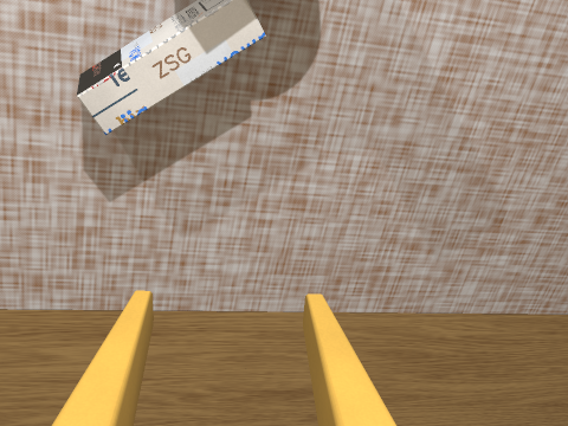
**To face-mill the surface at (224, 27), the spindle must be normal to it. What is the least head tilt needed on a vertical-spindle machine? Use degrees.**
0

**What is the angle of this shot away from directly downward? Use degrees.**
33

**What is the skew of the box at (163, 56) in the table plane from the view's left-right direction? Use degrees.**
26

